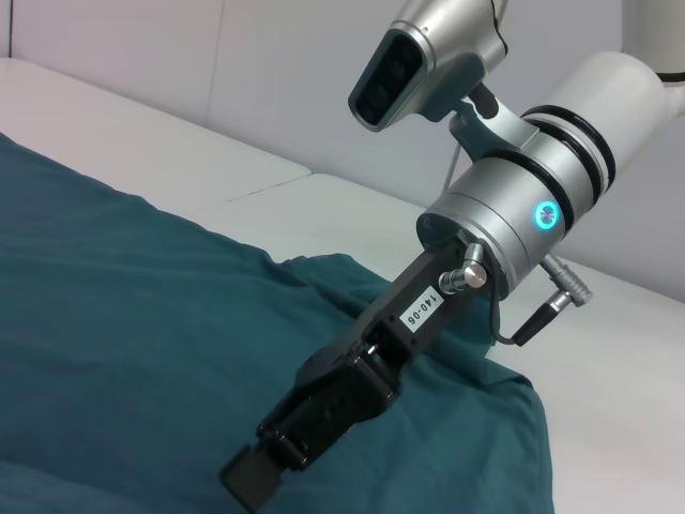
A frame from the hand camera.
depth diff pixel (380, 136) - pixel (60, 305) (millimetres): 428
farther from viewpoint pixel (230, 331) vs pixel (135, 144): pixel (135, 144)
distance from pixel (226, 160) to pixel (380, 136) (millimetres): 209
pixel (226, 160) distance to camera (millimetres): 870
distance camera to pixel (43, 393) (millimetres): 368
camera range to pixel (527, 40) (millimetres): 763
Euclidean distance pixel (527, 40) to pixel (135, 144) (millimetres): 497
